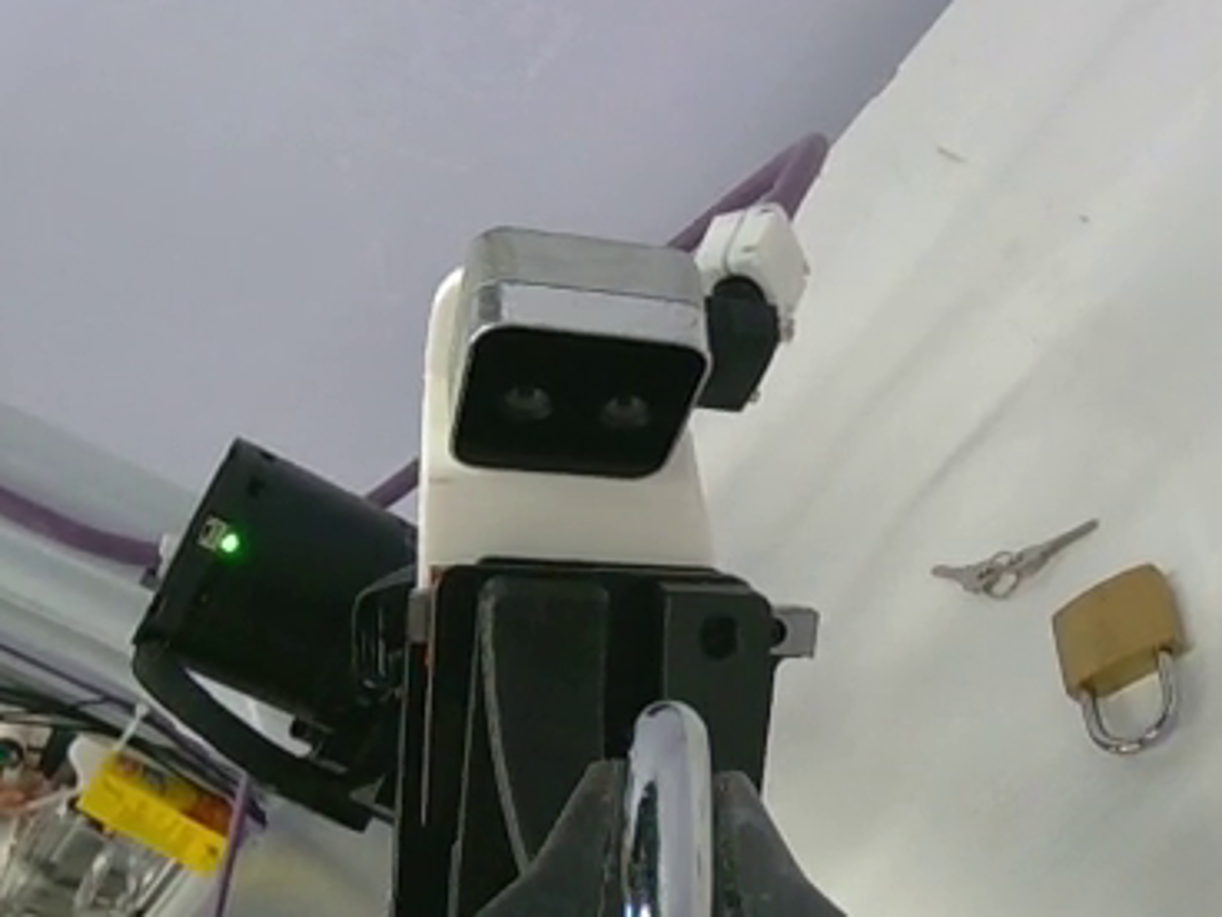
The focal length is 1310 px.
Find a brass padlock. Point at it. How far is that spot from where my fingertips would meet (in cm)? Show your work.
Where the fingertips would meet: at (673, 796), depth ≈ 14.9 cm
Brass padlock: at (1120, 632), depth ≈ 39.2 cm
Forward = object depth - fingertip depth = 39.2 - 14.9 = 24.3 cm
Right of the fingertips ≈ 13.4 cm
Down from the fingertips ≈ -1.9 cm
Total distance = sqrt(forward^2 + right^2 + down^2) = sqrt(24.3^2 + 13.4^2 + (-1.9)^2) = 27.8 cm
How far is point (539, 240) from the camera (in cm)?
22.6
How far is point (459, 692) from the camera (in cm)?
23.8
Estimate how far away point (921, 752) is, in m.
0.45
